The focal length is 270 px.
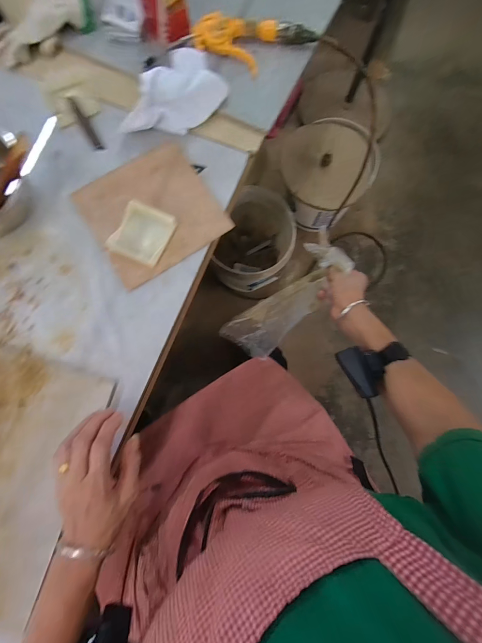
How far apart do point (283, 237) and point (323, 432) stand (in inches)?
27.63

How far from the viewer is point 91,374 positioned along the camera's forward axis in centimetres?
36.9

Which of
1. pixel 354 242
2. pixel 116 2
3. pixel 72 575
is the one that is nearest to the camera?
pixel 72 575

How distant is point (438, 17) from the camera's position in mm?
1299

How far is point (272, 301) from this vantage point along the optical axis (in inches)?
20.82

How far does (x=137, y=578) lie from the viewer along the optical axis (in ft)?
1.246

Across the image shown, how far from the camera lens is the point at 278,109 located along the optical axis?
17.35 inches

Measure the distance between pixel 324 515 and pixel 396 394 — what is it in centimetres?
18.3

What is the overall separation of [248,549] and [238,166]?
47.9 cm

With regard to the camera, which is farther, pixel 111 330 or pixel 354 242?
pixel 354 242

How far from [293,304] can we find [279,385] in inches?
6.37

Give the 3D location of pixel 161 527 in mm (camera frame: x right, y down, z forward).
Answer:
(-118, 304, 406)

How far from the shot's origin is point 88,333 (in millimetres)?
383

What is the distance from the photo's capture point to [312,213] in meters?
1.097

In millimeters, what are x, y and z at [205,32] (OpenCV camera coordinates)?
(-57, -466, 441)

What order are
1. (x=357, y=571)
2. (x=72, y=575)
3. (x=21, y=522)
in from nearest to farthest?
(x=357, y=571) < (x=72, y=575) < (x=21, y=522)

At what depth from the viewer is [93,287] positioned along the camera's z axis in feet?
1.301

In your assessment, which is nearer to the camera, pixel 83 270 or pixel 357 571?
pixel 357 571

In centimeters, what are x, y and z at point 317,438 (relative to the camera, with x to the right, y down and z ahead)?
(13.3, 20.3, 47.3)

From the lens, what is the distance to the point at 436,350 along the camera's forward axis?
1102mm

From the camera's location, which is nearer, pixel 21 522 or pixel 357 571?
pixel 357 571

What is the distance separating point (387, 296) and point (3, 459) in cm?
127.8

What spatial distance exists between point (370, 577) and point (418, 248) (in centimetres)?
139.6
